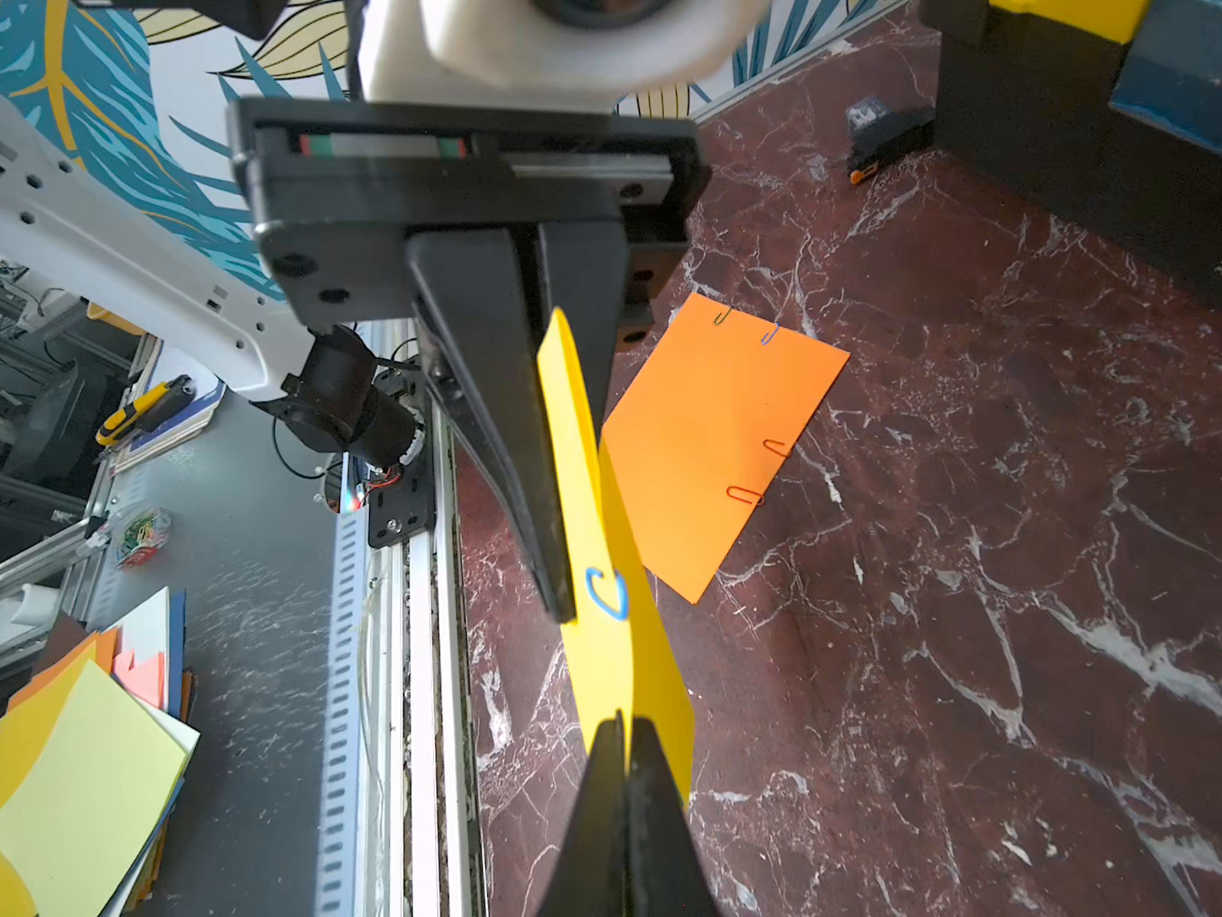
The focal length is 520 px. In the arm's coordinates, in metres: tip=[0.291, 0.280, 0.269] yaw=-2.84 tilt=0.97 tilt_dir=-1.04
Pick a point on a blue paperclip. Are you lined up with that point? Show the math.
Blue paperclip: pixel (608, 591)
Spot straight below the gripper: (757, 736)
Offset right in the picture ≈ 0.000 m
Offset up in the picture ≈ 0.024 m
Picture right, in the arm's axes = (cos(yaw), sin(yaw)) = (cos(-2.84), sin(-2.84)) = (-0.955, -0.297)
Picture up, in the arm's axes = (-sin(yaw), cos(yaw)) = (0.297, -0.955)
Move = offset right · picture right + offset up · picture up = 0.000 · (-0.955, -0.297) + 0.024 · (0.297, -0.955) = (0.007, -0.023) m
Goal = tip + move = (0.291, 0.280) + (0.007, -0.023) = (0.298, 0.257) m
Distance to move = √(0.007² + (-0.023)²) = 0.024 m
Lined up (within 0.02 m)? 0.024 ≥ 0.02, so no
